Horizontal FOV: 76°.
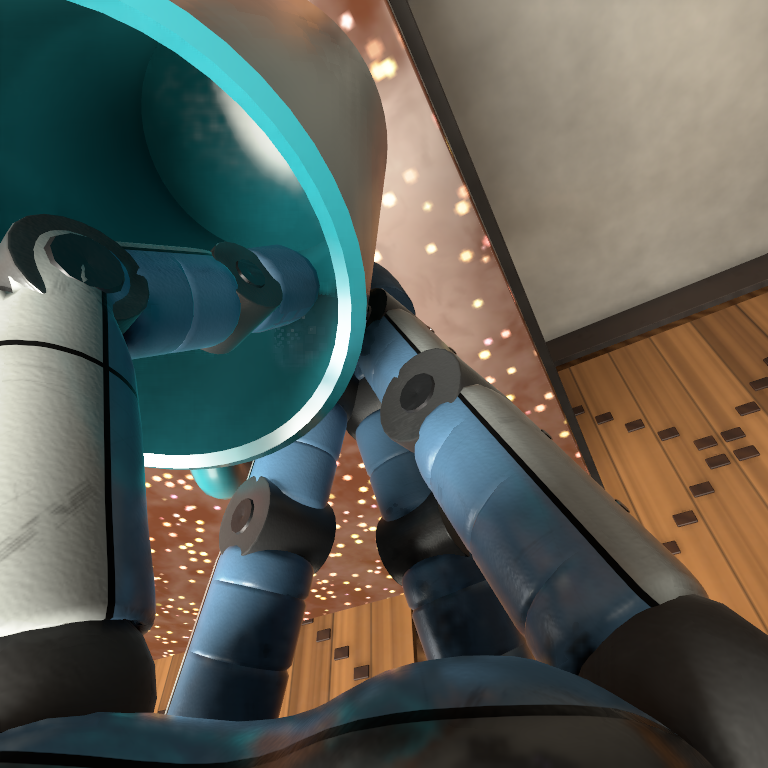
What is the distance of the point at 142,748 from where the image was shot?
3.6 cm

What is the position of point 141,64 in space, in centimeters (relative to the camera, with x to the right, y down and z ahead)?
(-6.1, -8.0, 12.5)

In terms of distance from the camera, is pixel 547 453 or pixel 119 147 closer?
pixel 547 453

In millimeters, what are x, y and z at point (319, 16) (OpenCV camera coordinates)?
(-14, -81, 110)

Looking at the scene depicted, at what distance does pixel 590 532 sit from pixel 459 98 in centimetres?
113.0

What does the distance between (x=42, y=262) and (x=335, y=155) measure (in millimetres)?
39

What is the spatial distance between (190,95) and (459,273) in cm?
26.2

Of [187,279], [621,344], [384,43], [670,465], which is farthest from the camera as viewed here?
[621,344]

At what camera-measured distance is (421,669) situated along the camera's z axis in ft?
0.114

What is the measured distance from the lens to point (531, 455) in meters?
0.061

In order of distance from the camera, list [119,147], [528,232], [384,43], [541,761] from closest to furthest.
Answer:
1. [541,761]
2. [119,147]
3. [384,43]
4. [528,232]

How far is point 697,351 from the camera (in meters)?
1.148

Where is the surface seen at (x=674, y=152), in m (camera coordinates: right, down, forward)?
(0.635, -0.506, 1.082)

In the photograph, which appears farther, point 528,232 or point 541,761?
point 528,232

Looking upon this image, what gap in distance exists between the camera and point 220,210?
0.151m

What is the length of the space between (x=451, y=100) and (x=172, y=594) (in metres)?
1.024

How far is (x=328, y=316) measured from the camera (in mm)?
103

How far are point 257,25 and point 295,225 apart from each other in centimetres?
8.7

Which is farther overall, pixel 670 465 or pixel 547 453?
pixel 670 465

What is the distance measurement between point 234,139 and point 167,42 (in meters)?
0.094

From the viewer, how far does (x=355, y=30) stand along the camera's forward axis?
0.270m

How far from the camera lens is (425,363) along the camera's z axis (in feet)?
0.276

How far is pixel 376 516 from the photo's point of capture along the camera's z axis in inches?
22.99
